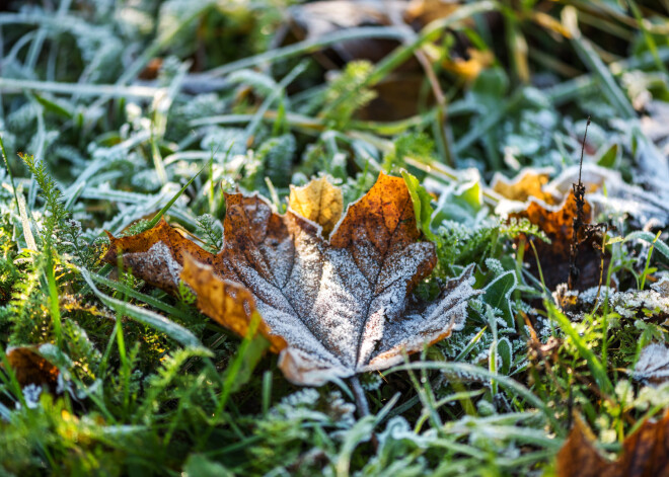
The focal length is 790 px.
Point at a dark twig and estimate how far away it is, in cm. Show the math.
Position in the image: (577, 220)
Endpoints: (571, 289), (589, 116)
Span in pixels = sqrt((589 - 571)^2 + (289 - 116)^2) = 174 px
Actual span ≈ 6.2 cm
Distance = focal length * actual span / span in pixels = 790 * 6.2 / 174 = 28.1 cm
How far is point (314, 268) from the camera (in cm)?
27.9
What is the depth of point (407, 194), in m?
0.279
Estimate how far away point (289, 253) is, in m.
0.282
